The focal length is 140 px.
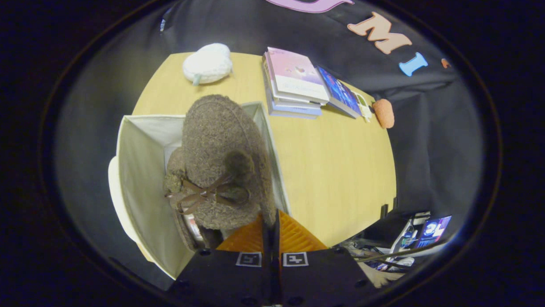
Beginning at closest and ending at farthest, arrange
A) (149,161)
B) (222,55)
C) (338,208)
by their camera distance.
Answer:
(149,161), (222,55), (338,208)

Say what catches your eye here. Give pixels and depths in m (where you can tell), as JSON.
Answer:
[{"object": "wooden table", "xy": [341, 171], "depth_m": 0.424}, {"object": "fuzzy shoe", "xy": [221, 162], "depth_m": 0.107}, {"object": "open storage box", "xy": [140, 171]}, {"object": "white pouch", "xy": [207, 63], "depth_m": 0.282}]

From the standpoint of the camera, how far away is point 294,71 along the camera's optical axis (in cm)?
35.2

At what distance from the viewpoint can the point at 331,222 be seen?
1.170 ft

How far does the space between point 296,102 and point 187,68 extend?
32.0 cm

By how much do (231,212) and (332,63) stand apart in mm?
877

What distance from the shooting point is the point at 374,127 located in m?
0.618

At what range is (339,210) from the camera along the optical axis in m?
0.379

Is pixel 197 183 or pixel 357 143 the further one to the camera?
pixel 357 143

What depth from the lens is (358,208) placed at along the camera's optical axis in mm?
416

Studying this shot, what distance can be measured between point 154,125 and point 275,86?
27.2 centimetres

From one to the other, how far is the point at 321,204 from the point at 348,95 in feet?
1.562

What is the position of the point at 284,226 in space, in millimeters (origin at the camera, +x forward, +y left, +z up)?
(104, -10, -68)

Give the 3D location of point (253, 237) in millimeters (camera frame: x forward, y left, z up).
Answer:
(87, 14, -68)

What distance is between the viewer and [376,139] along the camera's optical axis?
0.589m

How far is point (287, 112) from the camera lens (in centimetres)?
38.3

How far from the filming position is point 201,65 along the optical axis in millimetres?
279

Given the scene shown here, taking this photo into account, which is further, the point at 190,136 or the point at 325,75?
the point at 325,75
